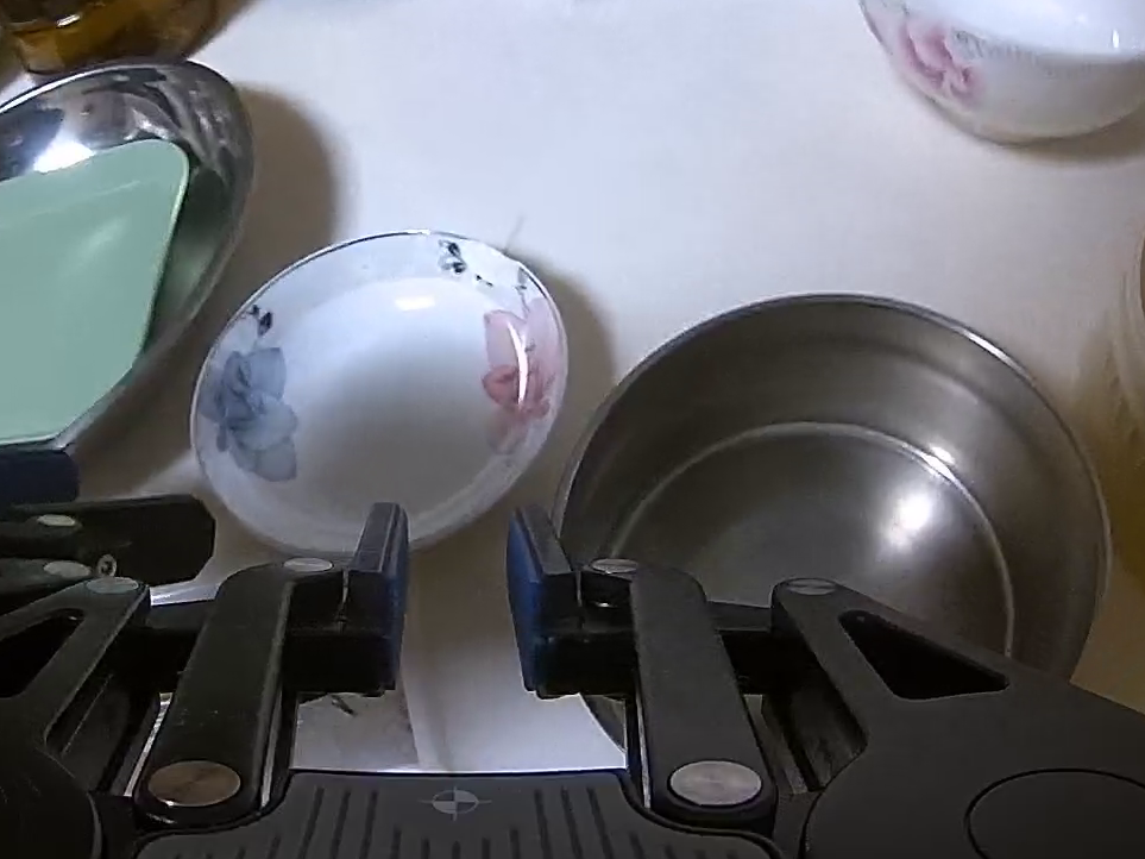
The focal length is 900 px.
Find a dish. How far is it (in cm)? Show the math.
Pixel: (398, 369)
Opposite edges: (192, 413), (566, 373)
Apparent size = √((566 − 192)² + (413 − 373)²) = 376 px
Actual size ≈ 10.2 cm
Depth = focal length × actual size ÷ apparent size = 900 × 10.2 ÷ 376 = 24.4 cm
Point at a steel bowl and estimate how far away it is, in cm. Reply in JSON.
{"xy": [75, 116], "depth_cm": 35.6}
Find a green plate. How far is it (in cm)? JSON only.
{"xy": [23, 320], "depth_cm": 31.6}
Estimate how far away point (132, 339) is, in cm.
28.6
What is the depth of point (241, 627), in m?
0.081
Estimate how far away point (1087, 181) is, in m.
0.237
